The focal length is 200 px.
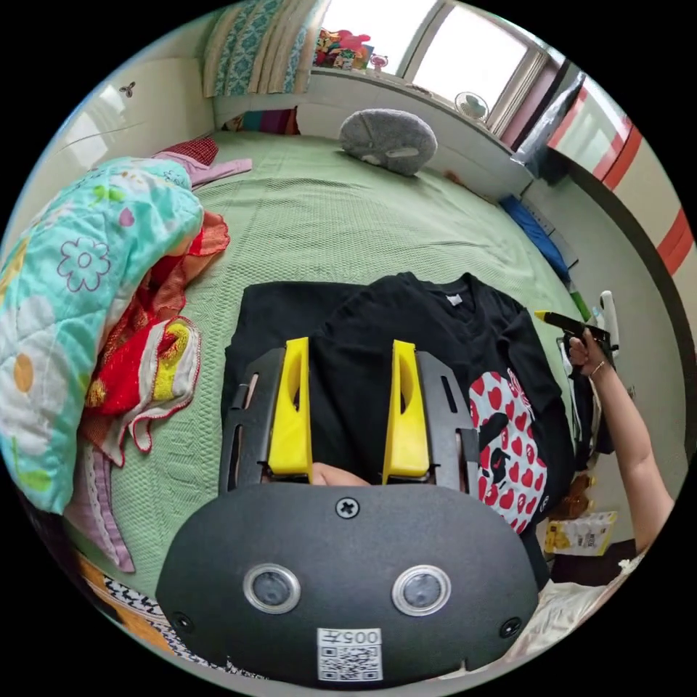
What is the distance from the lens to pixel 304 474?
62 millimetres

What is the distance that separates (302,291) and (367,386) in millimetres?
147

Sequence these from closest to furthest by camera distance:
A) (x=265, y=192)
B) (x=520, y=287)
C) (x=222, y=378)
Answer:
(x=222, y=378), (x=265, y=192), (x=520, y=287)

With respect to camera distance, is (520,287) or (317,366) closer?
(317,366)

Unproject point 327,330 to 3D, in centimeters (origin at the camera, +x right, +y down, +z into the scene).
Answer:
(-3.0, -2.8, 24.3)

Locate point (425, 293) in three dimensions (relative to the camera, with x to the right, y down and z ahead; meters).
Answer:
(0.114, -0.093, 0.295)

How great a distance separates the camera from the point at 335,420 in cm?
19.1

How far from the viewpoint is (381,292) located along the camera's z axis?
0.889 feet

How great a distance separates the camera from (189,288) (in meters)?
0.238

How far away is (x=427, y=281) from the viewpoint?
35.0cm

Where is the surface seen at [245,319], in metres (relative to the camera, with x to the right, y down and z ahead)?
(-0.125, -0.040, 0.220)

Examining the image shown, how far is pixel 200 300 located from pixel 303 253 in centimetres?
18.0

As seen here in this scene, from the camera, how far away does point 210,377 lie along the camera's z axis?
0.655 ft

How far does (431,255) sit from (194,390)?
0.477 metres

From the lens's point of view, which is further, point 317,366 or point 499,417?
point 499,417

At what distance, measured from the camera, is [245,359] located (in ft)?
0.638

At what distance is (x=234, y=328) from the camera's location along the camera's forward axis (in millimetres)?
232

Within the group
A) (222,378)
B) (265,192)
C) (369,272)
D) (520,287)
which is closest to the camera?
(222,378)

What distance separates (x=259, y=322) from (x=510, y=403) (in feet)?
1.361

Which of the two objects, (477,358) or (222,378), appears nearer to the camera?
(222,378)

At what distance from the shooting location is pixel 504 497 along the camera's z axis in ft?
0.754

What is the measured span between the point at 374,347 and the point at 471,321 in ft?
0.707

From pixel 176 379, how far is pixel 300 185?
52.7 cm
